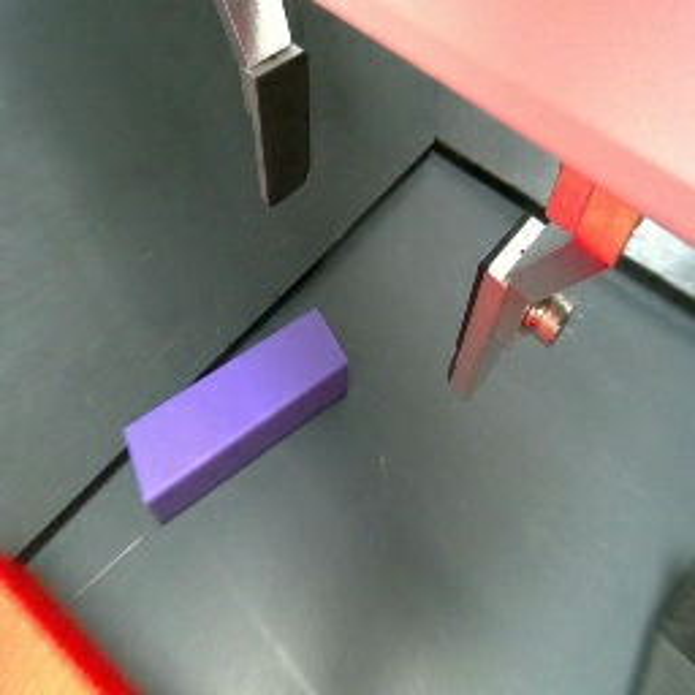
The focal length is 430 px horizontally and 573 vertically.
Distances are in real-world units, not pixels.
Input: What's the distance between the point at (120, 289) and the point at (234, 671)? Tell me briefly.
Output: Around 13.3cm.
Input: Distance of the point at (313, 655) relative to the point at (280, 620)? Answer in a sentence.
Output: It's about 1.7cm.
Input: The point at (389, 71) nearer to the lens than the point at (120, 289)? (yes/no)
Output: No
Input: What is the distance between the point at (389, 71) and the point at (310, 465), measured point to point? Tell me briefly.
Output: 20.2cm or so.
